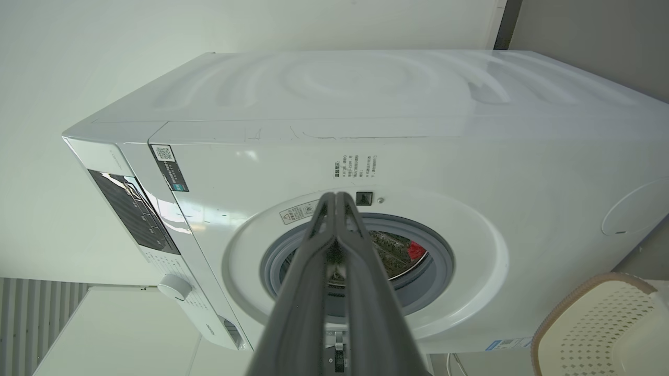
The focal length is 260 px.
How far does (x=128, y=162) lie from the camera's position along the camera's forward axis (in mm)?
296

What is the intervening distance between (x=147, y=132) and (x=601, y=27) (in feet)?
2.603

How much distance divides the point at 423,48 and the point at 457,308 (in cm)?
70.6

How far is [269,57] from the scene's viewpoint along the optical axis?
0.600 m

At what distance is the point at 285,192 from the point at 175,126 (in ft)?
0.492

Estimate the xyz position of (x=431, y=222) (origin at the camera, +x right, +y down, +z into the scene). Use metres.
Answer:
(0.146, 0.055, 0.374)

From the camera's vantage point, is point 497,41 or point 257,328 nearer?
point 257,328

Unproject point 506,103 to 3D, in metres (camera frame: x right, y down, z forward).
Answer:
(0.240, -0.111, 0.347)

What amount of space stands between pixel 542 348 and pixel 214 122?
67.3 cm

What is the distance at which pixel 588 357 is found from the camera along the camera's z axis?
1.444ft

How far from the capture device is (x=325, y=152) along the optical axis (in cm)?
28.0

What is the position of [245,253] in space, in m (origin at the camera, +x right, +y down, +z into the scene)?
(-0.141, 0.112, 0.415)

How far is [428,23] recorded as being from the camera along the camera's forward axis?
2.360ft

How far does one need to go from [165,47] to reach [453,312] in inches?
40.63

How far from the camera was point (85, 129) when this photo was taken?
0.984ft

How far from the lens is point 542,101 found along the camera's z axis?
351 millimetres

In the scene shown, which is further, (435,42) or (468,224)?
(435,42)

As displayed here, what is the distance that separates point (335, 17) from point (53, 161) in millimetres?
1195

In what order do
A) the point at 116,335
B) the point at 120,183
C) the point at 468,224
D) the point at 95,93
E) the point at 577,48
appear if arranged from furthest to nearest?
the point at 116,335 > the point at 95,93 > the point at 577,48 > the point at 468,224 > the point at 120,183

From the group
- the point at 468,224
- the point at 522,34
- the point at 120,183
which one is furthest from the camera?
the point at 522,34

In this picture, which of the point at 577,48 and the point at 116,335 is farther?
the point at 116,335

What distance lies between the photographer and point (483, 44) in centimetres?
74.5

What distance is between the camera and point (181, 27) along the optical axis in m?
0.713
